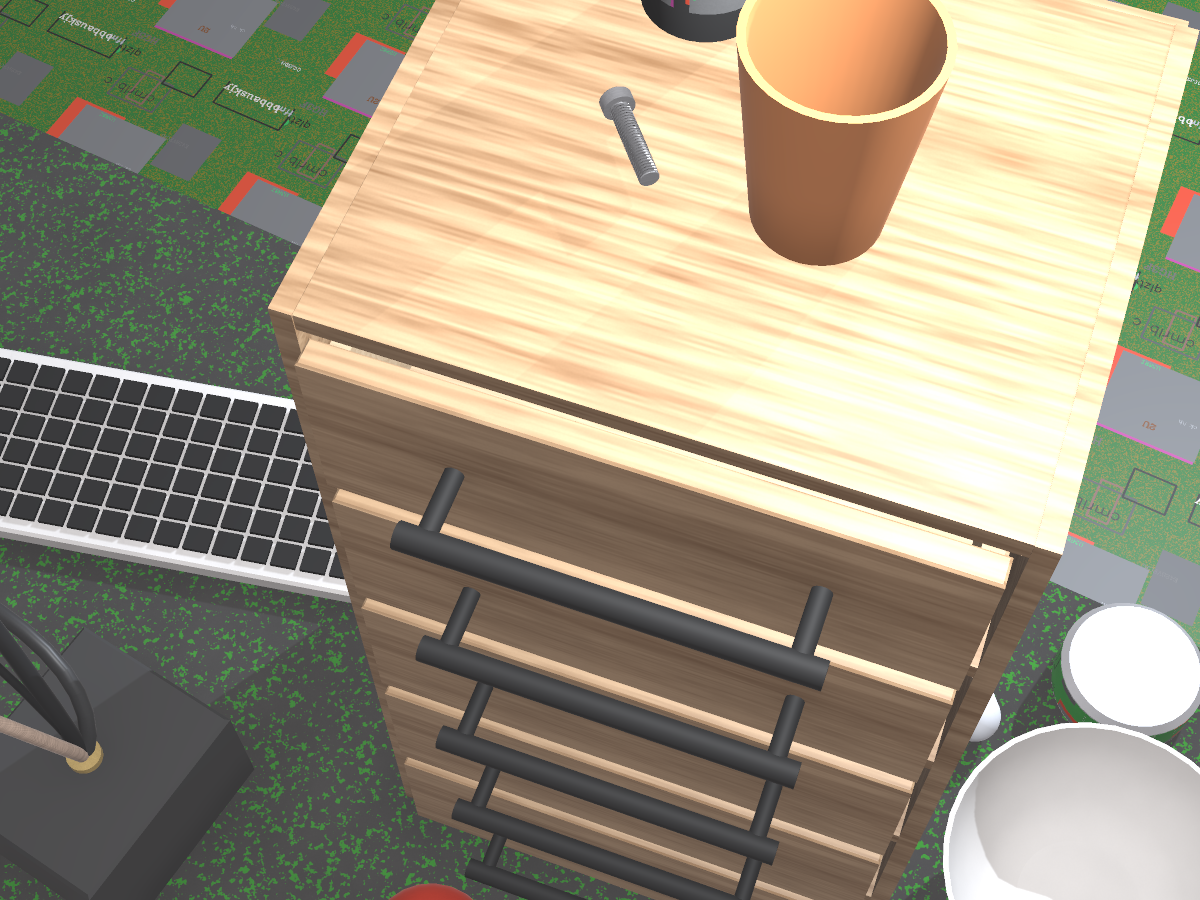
the keyboard @ (162, 475) distance from lens: 115.2 cm.
distance between the surface at (673, 812) and the keyboard @ (162, 475): 49.8 cm.
more distant: the surface at (673, 812) or the can @ (1128, 671): The can @ (1128, 671).
the cup @ (826, 159) observed depth: 56.8 cm.
camera-to-bolt @ (629, 132) distance: 64.7 cm.
the cup @ (826, 159) to the bolt @ (629, 132) dist: 10.2 cm.
